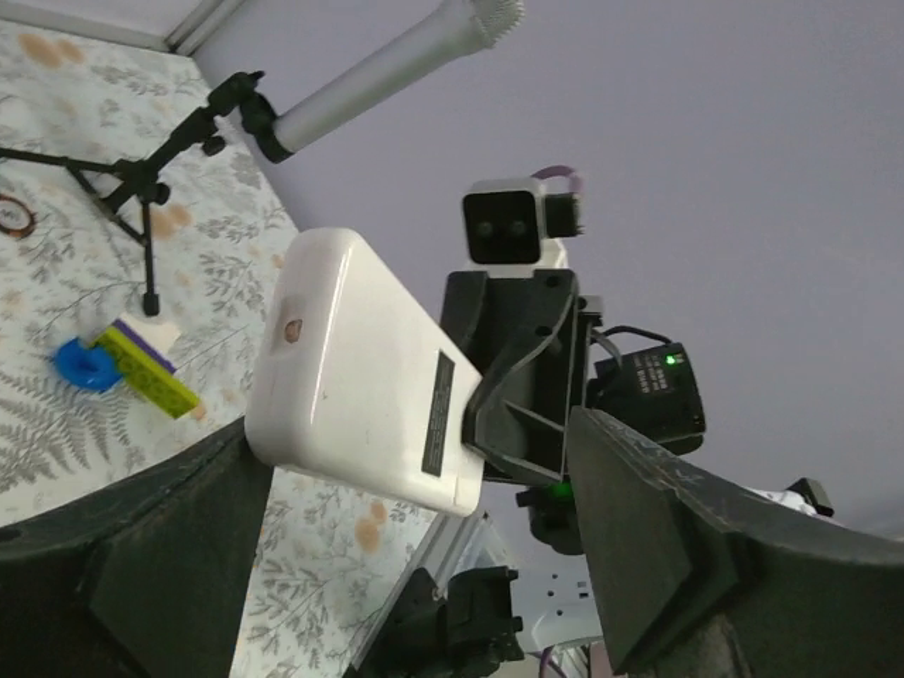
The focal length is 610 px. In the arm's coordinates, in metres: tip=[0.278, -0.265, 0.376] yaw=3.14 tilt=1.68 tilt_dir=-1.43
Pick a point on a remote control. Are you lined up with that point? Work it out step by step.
Remote control: at (365, 370)
Where the gripper would land, going straight down: (408, 432)
Offset right in the image ≈ -0.024 m
Offset up in the image ≈ -0.003 m
Image right, in the arm's axes = (cos(yaw), sin(yaw)) = (cos(3.14), sin(3.14)) = (-1.000, 0.002)
Image up, in the arm's axes = (-sin(yaw), cos(yaw)) = (-0.002, -1.000)
Move = offset right · image right + offset up · image up = -0.024 · (-1.000, 0.002) + (-0.003) · (-0.002, -1.000) = (0.024, 0.003) m
Target = tip + move = (0.278, -0.265) + (0.024, 0.003) = (0.302, -0.262) m
Distance to move = √(0.024² + 0.003²) = 0.024 m
Lined up (within 0.02 m)? 0.024 ≥ 0.02, so no
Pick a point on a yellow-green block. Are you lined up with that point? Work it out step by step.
Yellow-green block: at (149, 370)
Where the gripper would land, going straight down: (408, 432)
Offset right in the image ≈ 0.037 m (measured in the arm's xy plane; from this camera angle, the point appears left of the landing spot)
Offset up in the image ≈ 0.271 m
Image right, in the arm's axes = (cos(yaw), sin(yaw)) = (cos(3.14), sin(3.14)) = (-1.000, 0.002)
Image up, in the arm's axes = (-sin(yaw), cos(yaw)) = (-0.002, -1.000)
Move = offset right · image right + offset up · image up = 0.037 · (-1.000, 0.002) + 0.271 · (-0.002, -1.000) = (-0.038, -0.271) m
Target = tip + move = (0.278, -0.265) + (-0.038, -0.271) = (0.240, -0.536) m
Distance to move = √((-0.038)² + (-0.271)²) = 0.274 m
Lined up (within 0.02 m)? 0.274 ≥ 0.02, so no
